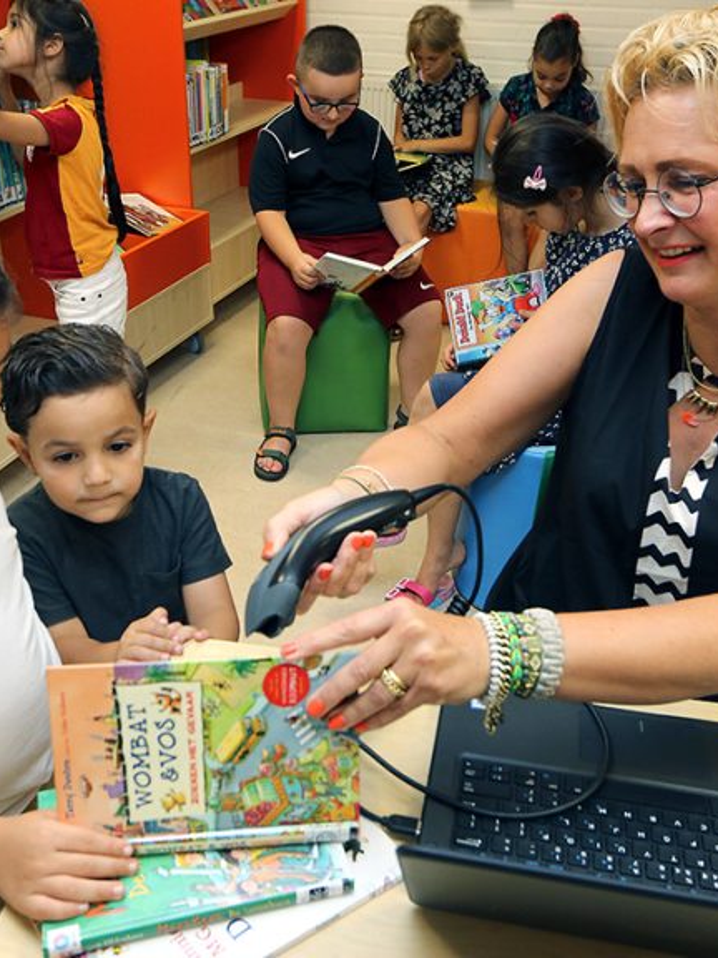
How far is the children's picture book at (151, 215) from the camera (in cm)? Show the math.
Opposite edges: (125, 220), (180, 220)
Actual span ≈ 20.6 cm
Span in pixels = 180 − 125 = 55 px
Focal length ≈ 1000 px
Distance from the camera = focal length × actual span ÷ span in pixels = 1000 × 20.6 ÷ 55 = 374.5 cm
